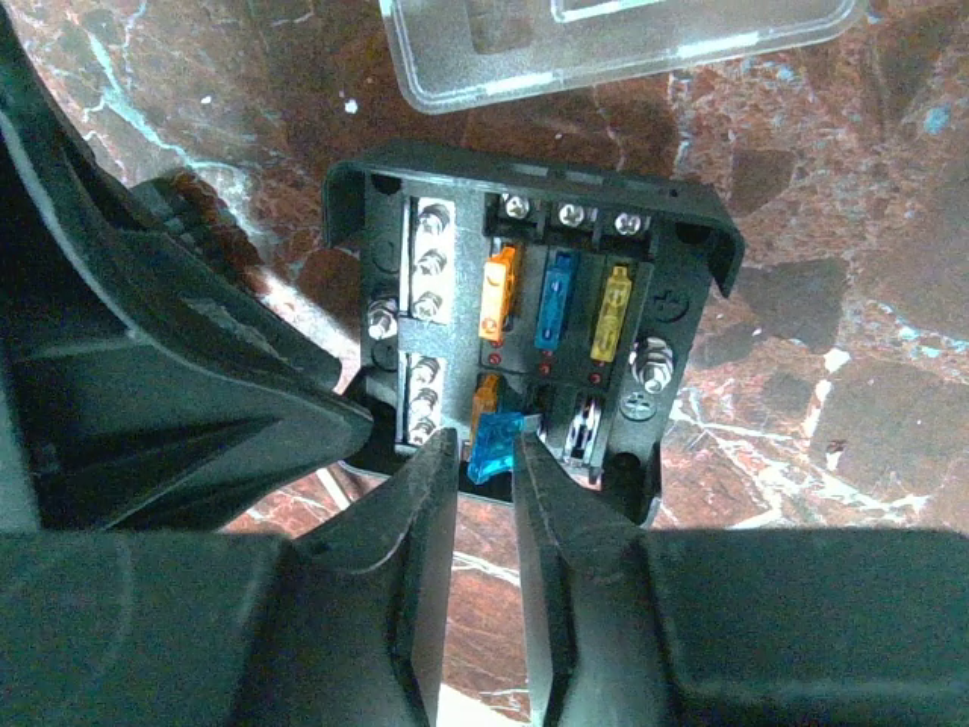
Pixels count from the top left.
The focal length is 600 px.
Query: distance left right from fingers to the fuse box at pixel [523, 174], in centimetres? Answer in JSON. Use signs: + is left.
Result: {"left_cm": -1.3}
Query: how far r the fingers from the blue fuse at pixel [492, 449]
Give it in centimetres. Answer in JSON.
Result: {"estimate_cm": 0.7}
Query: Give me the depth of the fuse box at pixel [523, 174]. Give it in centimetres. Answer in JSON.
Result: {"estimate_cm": 12.4}
